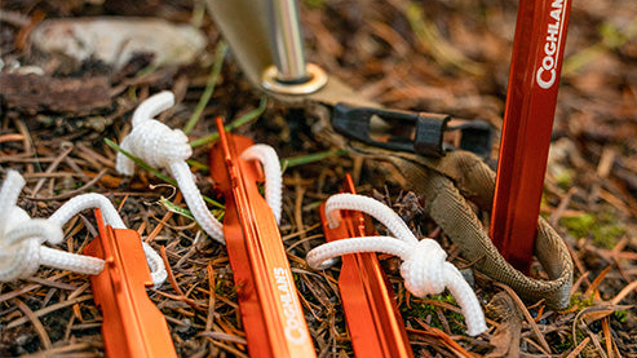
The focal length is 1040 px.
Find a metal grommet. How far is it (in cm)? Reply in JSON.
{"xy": [295, 87], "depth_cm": 32.6}
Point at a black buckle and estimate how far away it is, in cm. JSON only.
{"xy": [411, 131], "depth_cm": 31.7}
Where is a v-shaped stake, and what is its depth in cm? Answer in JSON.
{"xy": [278, 331], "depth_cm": 25.5}
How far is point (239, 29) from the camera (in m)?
0.339
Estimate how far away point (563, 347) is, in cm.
27.8
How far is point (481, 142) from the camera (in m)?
0.311
